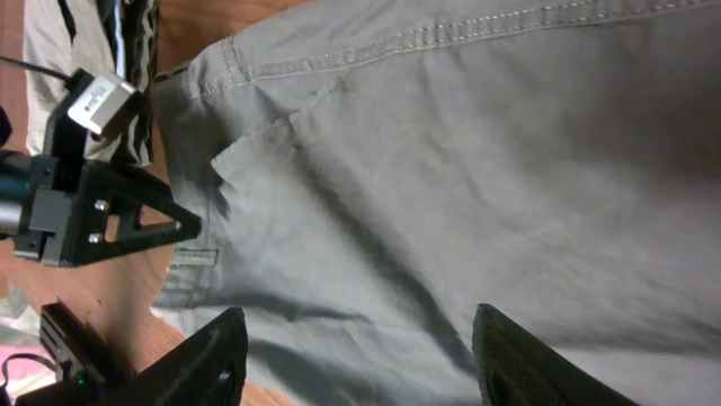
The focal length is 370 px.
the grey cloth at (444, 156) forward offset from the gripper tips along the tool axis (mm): 121
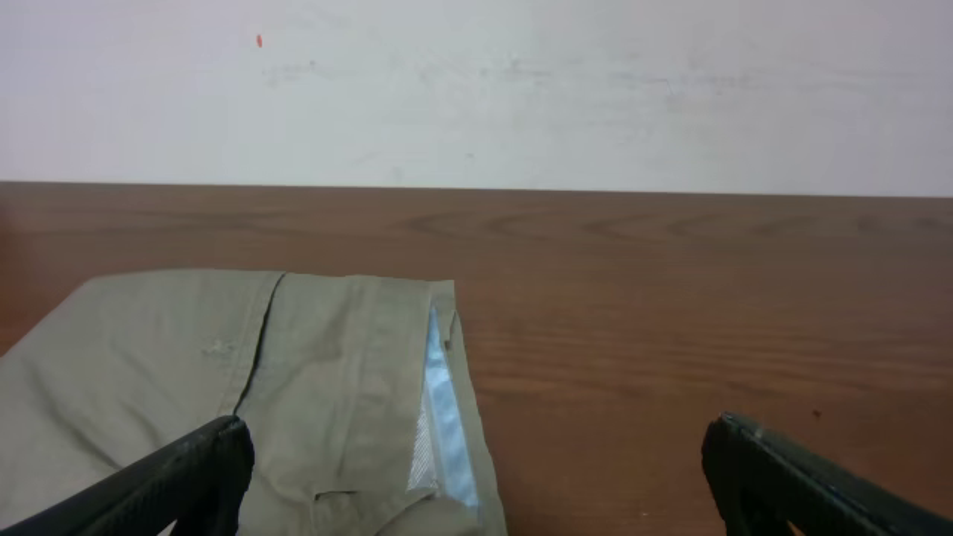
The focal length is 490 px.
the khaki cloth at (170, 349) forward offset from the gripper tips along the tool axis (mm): 173
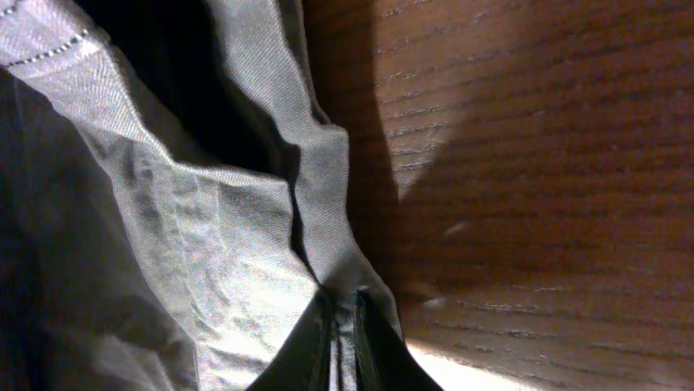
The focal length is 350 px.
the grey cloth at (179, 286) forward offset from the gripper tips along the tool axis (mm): 38
